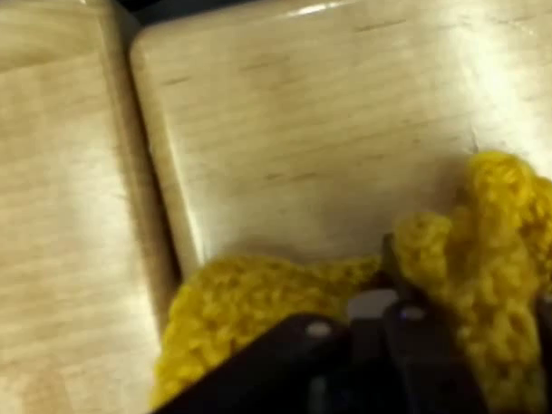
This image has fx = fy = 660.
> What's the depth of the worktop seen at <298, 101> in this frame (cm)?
~17.6 centimeters
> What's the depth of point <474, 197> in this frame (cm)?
~15.4 centimeters
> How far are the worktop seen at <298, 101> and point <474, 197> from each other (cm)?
~5.3 centimeters
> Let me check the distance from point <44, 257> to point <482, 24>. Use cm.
~13.1 centimeters
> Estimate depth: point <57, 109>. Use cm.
~17.9 centimeters
